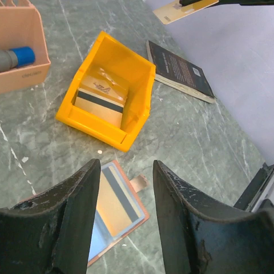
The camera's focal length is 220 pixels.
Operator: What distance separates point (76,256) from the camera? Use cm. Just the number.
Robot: 9
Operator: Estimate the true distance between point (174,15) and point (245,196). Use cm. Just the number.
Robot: 43
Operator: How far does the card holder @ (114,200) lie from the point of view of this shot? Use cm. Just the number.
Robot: 31
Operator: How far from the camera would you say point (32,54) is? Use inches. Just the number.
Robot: 14
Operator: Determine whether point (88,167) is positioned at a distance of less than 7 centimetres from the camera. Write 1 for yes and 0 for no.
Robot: 0
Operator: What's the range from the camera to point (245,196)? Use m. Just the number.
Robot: 0.51
